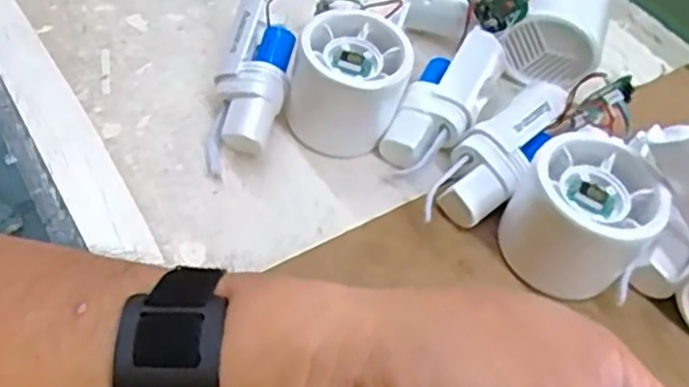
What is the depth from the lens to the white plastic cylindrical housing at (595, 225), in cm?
34.3
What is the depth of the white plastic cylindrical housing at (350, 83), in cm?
39.0
